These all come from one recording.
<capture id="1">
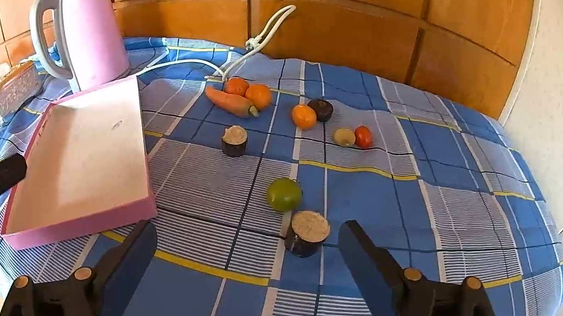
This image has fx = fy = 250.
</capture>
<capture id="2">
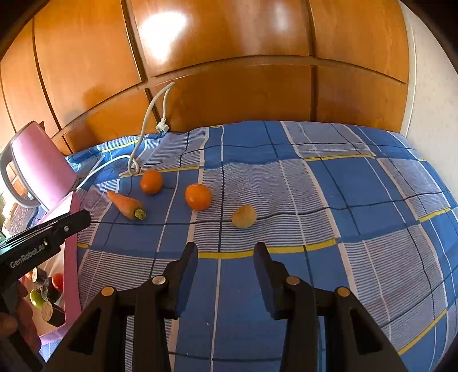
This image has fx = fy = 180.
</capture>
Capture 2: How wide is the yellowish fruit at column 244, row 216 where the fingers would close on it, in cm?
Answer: 3 cm
